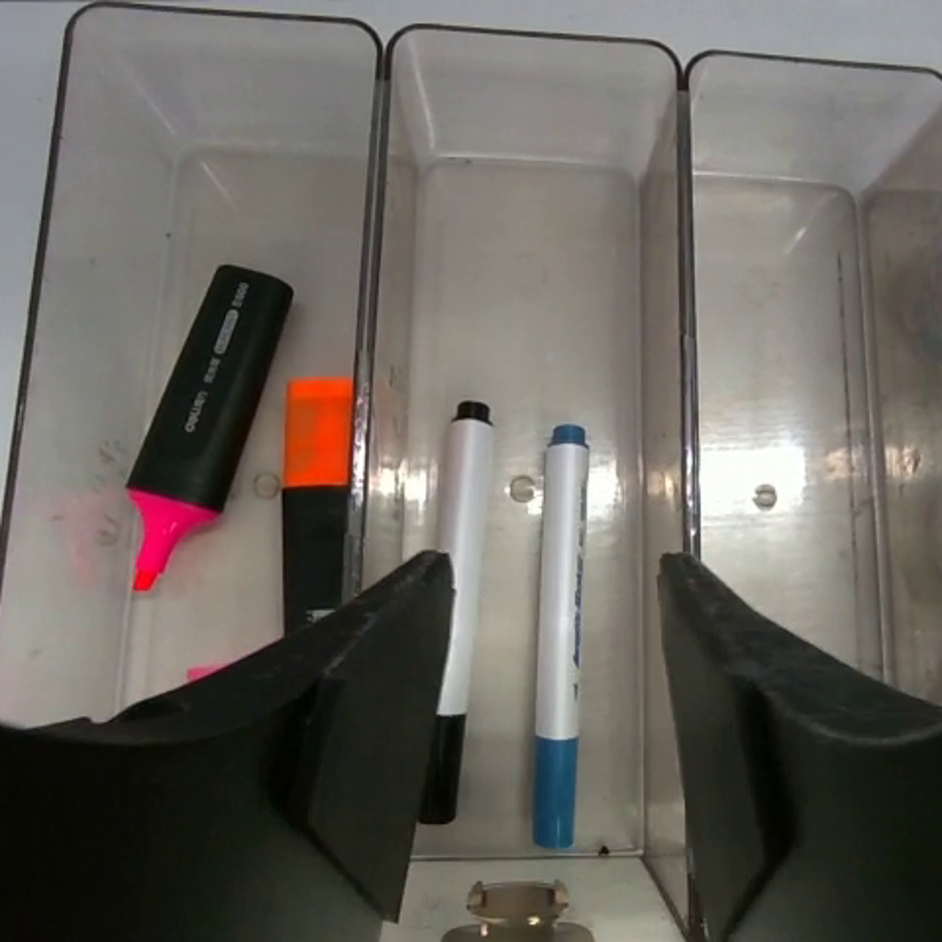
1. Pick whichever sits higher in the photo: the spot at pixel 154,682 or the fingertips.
the fingertips
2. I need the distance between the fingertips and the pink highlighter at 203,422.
around 12.9 centimeters
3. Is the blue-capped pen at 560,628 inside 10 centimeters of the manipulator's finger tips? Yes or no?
yes
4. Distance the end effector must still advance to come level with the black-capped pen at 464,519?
around 5.3 centimeters
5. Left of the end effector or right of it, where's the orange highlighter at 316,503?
left
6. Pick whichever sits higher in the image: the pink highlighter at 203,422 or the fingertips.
the pink highlighter at 203,422
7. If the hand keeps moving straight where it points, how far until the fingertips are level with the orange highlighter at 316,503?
around 5.1 centimeters
